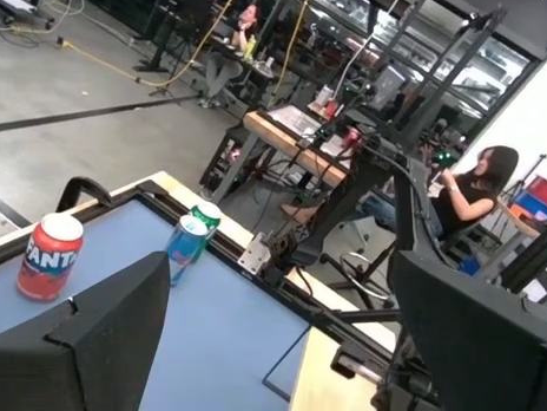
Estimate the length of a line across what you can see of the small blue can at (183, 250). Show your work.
Actual size: about 5.0 cm
Edge pixels: (167, 243), (193, 255)
Size in the image = sqrt((193 - 167)^2 + (255 - 243)^2) = 29 px
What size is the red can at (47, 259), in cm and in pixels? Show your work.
Actual size: about 12.8 cm
Edge pixels: (31, 298), (67, 215)
Size in the image = sqrt((67 - 31)^2 + (298 - 215)^2) = 90 px
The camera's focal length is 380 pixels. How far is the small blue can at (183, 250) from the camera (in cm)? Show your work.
Distance from the camera = focal length * actual size / size in the image = 380 * 5.0 / 29 = 65.5 cm
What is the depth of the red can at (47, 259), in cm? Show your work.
Distance from the camera = focal length * actual size / size in the image = 380 * 12.8 / 90 = 54.0 cm
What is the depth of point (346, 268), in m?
2.681
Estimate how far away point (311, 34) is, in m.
3.985
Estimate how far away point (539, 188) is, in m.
3.378
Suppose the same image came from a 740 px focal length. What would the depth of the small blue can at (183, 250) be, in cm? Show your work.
Distance from the camera = focal length * actual size / size in the image = 740 * 5.0 / 29 = 127.6 cm
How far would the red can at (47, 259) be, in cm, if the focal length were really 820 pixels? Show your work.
Distance from the camera = focal length * actual size / size in the image = 820 * 12.8 / 90 = 116.6 cm
